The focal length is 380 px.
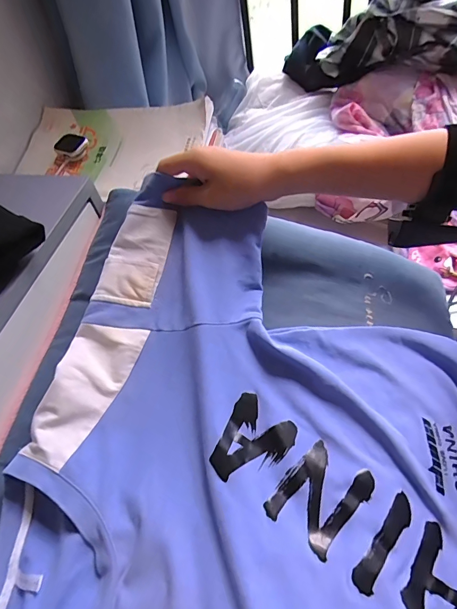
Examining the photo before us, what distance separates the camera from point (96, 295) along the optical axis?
15.87 inches

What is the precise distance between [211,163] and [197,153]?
0.018 m

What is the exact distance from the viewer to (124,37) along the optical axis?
0.628 m

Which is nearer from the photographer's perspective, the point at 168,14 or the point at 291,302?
the point at 291,302

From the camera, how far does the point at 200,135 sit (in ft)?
1.827

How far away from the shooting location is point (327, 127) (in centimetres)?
71.4

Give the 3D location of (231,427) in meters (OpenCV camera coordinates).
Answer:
(0.003, 0.108, 0.333)

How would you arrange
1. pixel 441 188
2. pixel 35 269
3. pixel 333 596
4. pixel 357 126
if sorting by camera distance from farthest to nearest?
pixel 357 126 > pixel 35 269 > pixel 441 188 > pixel 333 596

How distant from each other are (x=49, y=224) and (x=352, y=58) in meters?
0.643

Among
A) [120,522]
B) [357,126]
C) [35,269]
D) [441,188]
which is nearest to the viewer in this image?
[120,522]

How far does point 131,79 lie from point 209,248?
0.457m

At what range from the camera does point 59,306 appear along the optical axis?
433mm

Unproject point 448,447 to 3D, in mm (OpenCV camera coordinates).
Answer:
(198, 128, 341)

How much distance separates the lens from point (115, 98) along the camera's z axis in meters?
0.678

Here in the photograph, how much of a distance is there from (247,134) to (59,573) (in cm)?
75.2

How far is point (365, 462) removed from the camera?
1.043 feet

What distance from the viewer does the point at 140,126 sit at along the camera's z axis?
1.941ft

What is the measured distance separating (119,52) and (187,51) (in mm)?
179

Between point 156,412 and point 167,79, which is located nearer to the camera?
point 156,412

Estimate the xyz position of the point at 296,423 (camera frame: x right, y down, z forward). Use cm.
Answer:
(6.0, 10.5, 33.5)

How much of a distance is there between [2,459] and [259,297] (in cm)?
29.0

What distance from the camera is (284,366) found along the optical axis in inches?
13.66

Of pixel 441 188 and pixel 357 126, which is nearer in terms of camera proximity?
pixel 441 188
